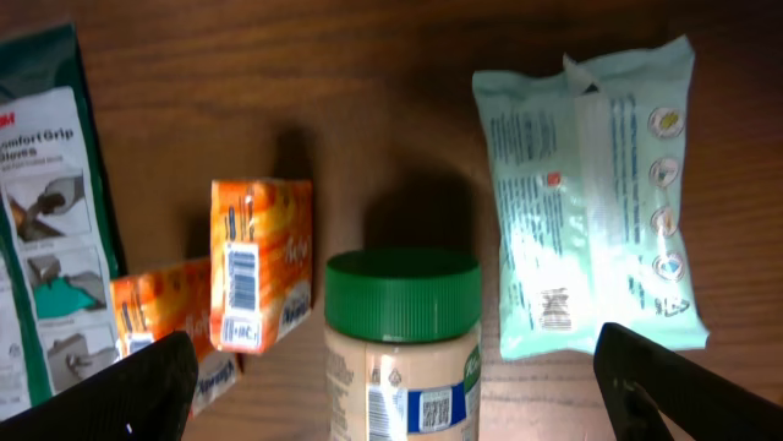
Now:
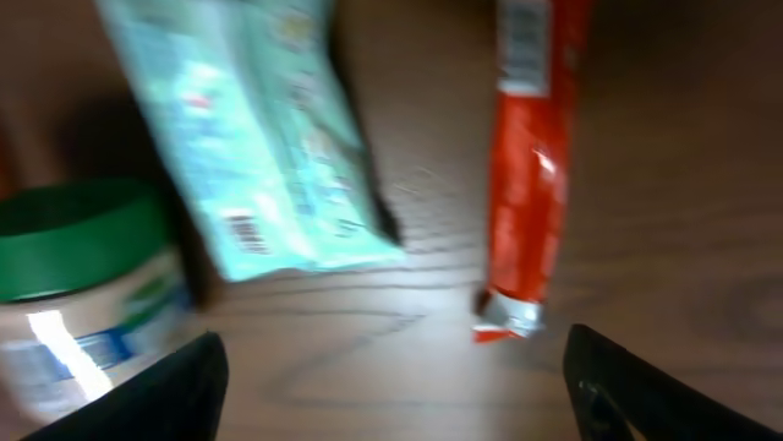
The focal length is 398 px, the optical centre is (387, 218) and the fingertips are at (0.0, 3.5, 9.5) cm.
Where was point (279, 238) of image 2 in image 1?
[587, 314]
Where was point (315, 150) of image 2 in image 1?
[662, 224]
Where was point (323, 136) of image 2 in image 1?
[668, 213]
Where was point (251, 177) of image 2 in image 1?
[582, 250]
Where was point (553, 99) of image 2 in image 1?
out of view
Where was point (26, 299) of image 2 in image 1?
[386, 341]
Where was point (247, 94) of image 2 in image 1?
[600, 172]
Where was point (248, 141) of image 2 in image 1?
[588, 216]
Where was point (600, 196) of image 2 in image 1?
out of view
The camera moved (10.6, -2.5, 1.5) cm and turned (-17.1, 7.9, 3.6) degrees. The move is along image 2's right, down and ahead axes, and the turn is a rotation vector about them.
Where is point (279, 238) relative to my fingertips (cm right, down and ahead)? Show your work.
Match in image 1: (587, 314)
Lens distortion: small
With the camera's turn undone = (587, 314) rotated by (17.1, -7.9, -3.6) degrees = (520, 181)
Disparity in x = 520 - 279 = 241 px
Pixels from centre = 520 - 387 = 133 px
Depth = (focal length · move right - pixels from centre · move ahead) / disparity = (398 · 10.6 - 133 · 1.5) / 241 = (4218.8 - 199.5) / 241 = 4019.3 / 241 = 16.7 cm
Right of the camera = (x - centre x) · depth / focal length = (279 - 387) · 16.7 / 398 = -4.5 cm
Down from the camera = (y - centre y) · depth / focal length = (238 - 218) · 16.7 / 398 = 0.8 cm
From the fingertips = (right, down, depth) - fingertips = (-4.5, 0.8, 16.7) - (0.0, 3.5, 9.5) = (-4.5, -2.7, 7.2) cm
Would closing now pinch that exact spot? no
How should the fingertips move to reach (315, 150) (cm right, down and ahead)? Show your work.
Match in image 1: (662, 224)
Lens distortion: small
With the camera's turn undone = (662, 224) rotated by (17.1, -7.9, -3.6) degrees = (594, 91)
Disparity in x = 594 - 315 = 279 px
Pixels from centre = 594 - 387 = 207 px
Depth = (focal length · move right - pixels from centre · move ahead) / disparity = (398 · 10.6 - 207 · 1.5) / 279 = (4218.8 - 310.5) / 279 = 3908.3 / 279 = 14.0 cm
Right of the camera = (x - centre x) · depth / focal length = (315 - 387) · 14.0 / 398 = -2.5 cm
Down from the camera = (y - centre y) · depth / focal length = (150 - 218) · 14.0 / 398 = -2.4 cm
From the fingertips = (right, down, depth) - fingertips = (-2.5, -2.4, 14.0) - (0.0, 3.5, 9.5) = (-2.5, -5.9, 4.5) cm
Would closing now pinch that exact spot? no
